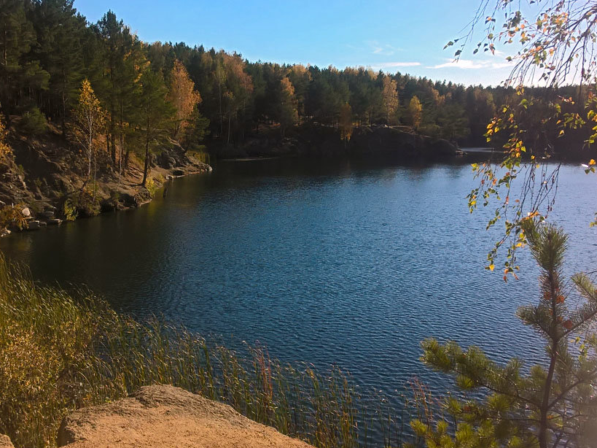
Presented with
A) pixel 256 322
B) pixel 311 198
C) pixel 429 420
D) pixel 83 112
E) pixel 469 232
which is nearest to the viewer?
pixel 429 420

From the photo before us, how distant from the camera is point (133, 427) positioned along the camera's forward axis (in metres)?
8.83

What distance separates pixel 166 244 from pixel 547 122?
2872cm

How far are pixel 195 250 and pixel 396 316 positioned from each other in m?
14.4

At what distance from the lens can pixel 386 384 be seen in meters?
15.4

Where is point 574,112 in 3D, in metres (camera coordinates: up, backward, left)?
(1.22, -5.91, -3.00)

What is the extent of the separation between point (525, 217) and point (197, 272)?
21.9m

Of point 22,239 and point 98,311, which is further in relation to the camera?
point 22,239

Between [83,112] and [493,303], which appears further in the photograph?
[83,112]

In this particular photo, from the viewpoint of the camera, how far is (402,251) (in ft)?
101

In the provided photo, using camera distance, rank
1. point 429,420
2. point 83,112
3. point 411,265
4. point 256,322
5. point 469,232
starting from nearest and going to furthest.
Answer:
point 429,420 → point 256,322 → point 411,265 → point 469,232 → point 83,112

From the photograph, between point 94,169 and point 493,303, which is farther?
point 94,169

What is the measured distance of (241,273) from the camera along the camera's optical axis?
26.2m

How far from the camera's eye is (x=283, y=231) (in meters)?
36.5

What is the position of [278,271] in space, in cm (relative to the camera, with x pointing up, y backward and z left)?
(-253, -2670, 108)

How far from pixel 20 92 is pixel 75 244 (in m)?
21.1

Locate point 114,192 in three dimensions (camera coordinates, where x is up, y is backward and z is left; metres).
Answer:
(2.89, -44.66, 16.82)

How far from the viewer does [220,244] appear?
107 feet

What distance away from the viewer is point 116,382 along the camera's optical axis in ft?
44.5

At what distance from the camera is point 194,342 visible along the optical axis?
16731 millimetres

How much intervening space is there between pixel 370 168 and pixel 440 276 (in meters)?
56.3

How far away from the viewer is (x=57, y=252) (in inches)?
1162

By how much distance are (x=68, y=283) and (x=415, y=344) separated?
1621 centimetres
